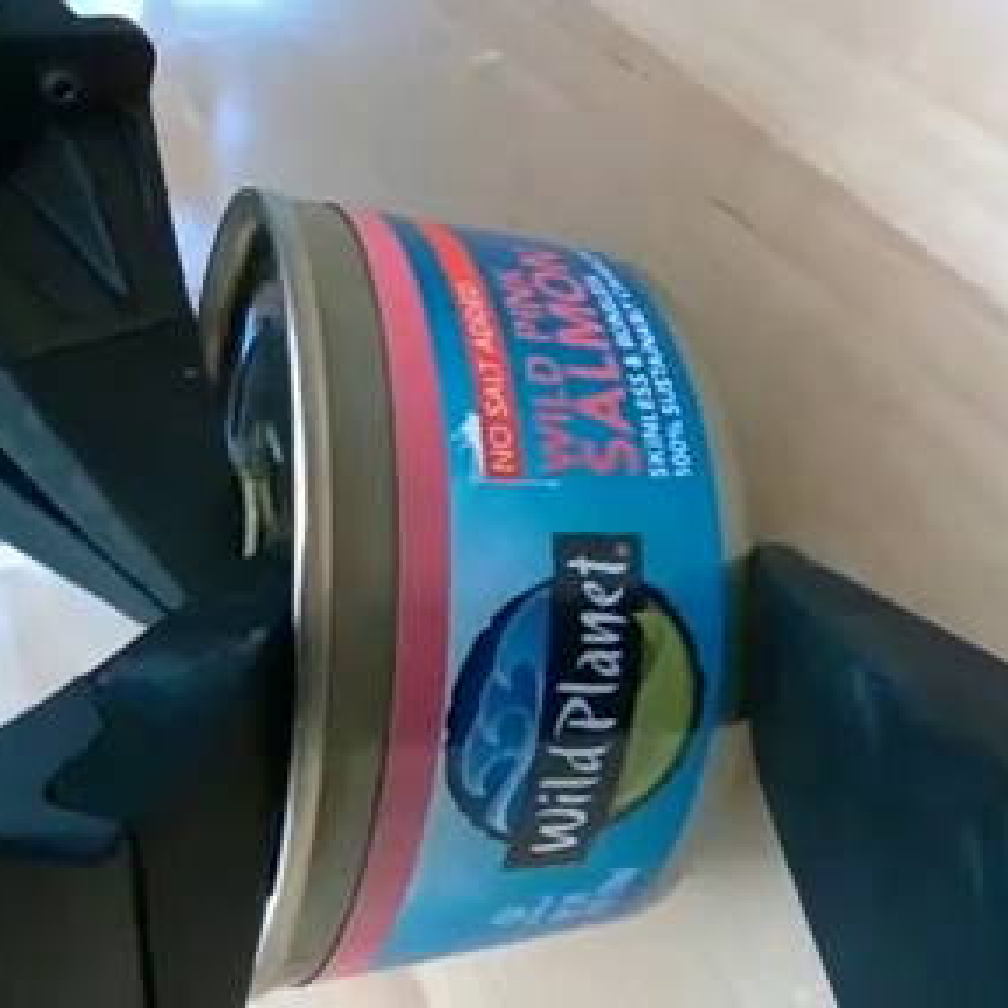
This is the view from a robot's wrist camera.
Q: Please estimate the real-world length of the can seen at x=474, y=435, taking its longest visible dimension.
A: ~2.6 in
